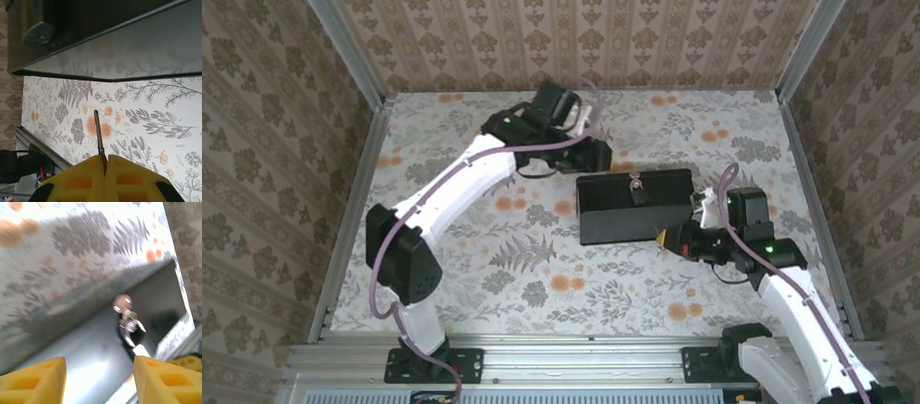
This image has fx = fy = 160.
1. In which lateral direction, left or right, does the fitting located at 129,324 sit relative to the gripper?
right
